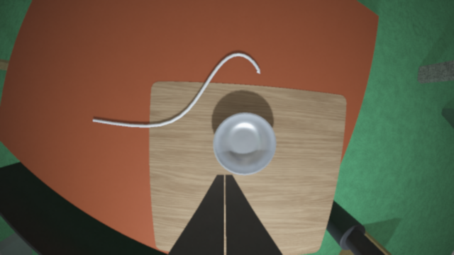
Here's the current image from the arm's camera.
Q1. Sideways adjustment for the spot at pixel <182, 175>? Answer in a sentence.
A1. With respect to the gripper tips, the lateral displacement of the spot at pixel <182, 175> is 9.3 cm left.

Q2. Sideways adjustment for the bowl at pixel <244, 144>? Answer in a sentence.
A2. With respect to the gripper tips, the lateral displacement of the bowl is 4.1 cm right.

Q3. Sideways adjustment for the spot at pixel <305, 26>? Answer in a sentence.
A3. With respect to the gripper tips, the lateral displacement of the spot at pixel <305, 26> is 18.7 cm right.

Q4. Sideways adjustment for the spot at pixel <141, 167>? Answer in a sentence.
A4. With respect to the gripper tips, the lateral displacement of the spot at pixel <141, 167> is 19.1 cm left.

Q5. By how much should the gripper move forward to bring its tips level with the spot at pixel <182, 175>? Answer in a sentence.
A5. The axial distance from the jaws to the spot at pixel <182, 175> is 26.0 cm.

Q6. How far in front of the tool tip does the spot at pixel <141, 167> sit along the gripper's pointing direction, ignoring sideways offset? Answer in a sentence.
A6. To be level with the spot at pixel <141, 167>, the gripper must still advance 26.2 cm.

